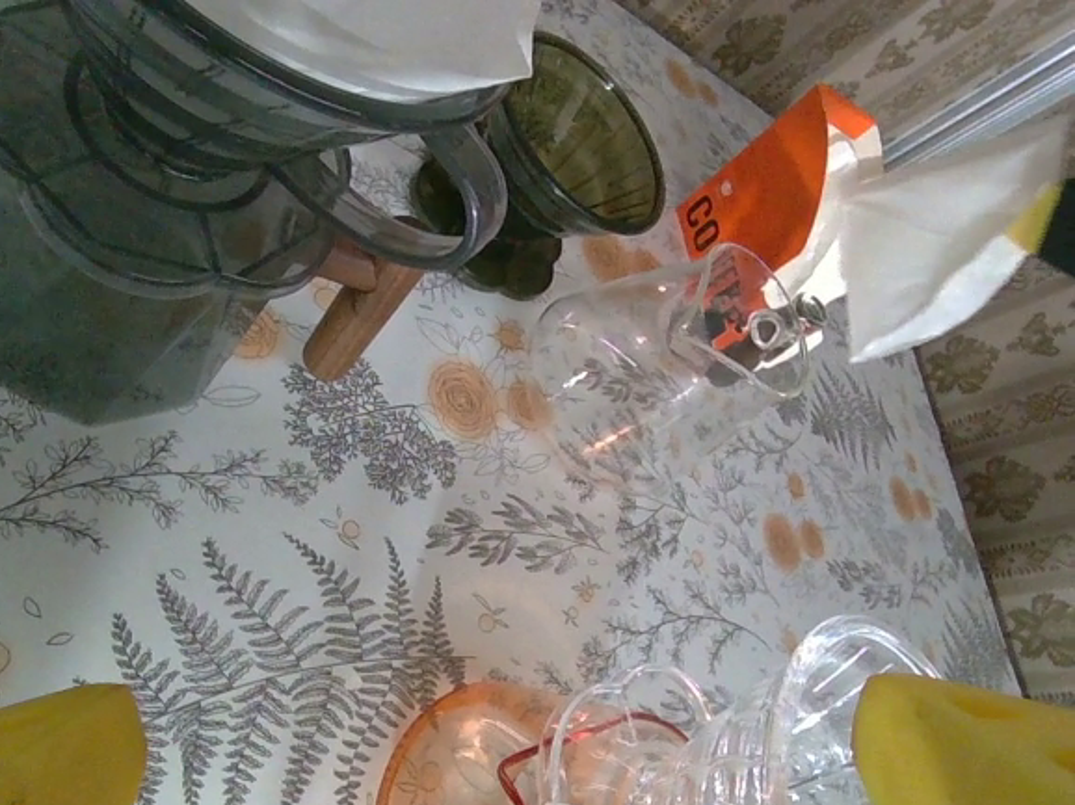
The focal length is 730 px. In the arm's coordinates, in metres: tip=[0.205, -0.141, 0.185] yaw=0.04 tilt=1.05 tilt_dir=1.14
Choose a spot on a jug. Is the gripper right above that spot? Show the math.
Jug: at (205, 101)
Going straight down, the gripper lands at: (143, 753)
Error right in the image: about -0.046 m (measured parallel to the ground, though from here the point appears right of the landing spot)
Error up in the image: about 0.101 m
Image right, in the arm's axes = (cos(yaw), sin(yaw)) = (cos(0.04), sin(0.04)) = (0.999, 0.040)
Image up, in the arm's axes = (-sin(yaw), cos(yaw)) = (-0.040, 0.999)
Move = error right * image right + error up * image up = -0.046 * (0.999, 0.040) + 0.101 * (-0.040, 0.999) = (-0.050, 0.099) m
Target = tip + move = (0.205, -0.141) + (-0.050, 0.099) = (0.155, -0.042) m
Length of the move = sqrt((-0.050)^2 + 0.099^2) = 0.111 m
Lined up (within 0.02 m)? 0.111 >= 0.02, so no
